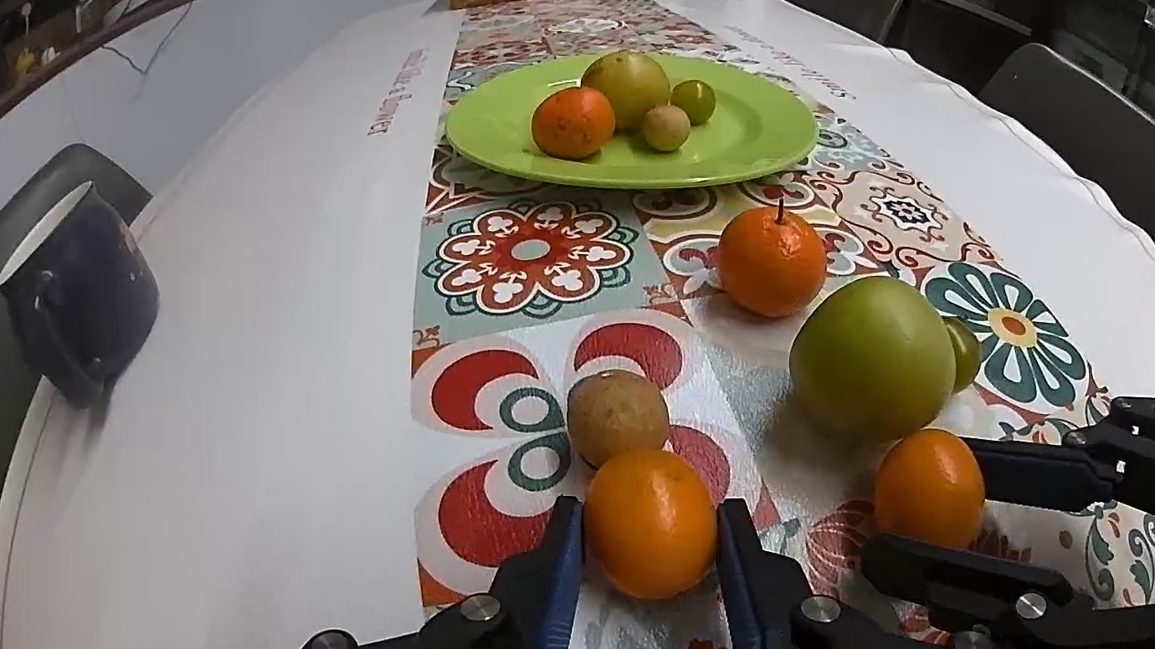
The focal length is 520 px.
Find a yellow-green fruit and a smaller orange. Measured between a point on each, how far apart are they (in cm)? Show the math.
Yellow-green fruit: pixel (615, 408), depth ≈ 12.8 cm
Smaller orange: pixel (927, 484), depth ≈ 11.4 cm
Difference across the image ≈ 8.0 cm
Depth difference = 12.8 − 11.4 = 1.4 cm
Distance = √(difference across the image² + depth difference²) = √(8.0² + 1.4²) = 8.1 cm
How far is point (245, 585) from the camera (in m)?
0.11
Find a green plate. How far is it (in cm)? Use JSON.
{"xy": [760, 129], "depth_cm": 27.3}
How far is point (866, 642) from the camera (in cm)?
6.8
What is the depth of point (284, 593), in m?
0.11
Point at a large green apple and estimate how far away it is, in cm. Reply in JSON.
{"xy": [871, 360], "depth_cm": 12.3}
